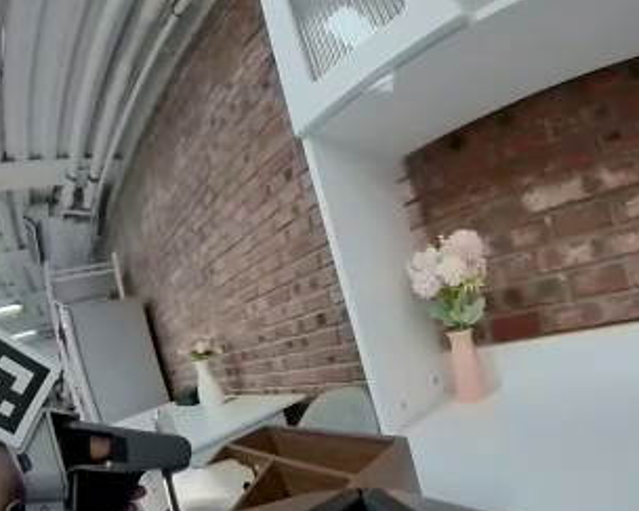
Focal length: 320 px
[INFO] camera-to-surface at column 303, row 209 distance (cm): 100.4
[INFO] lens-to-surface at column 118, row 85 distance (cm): 167.1
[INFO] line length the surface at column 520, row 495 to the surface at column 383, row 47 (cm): 54.3
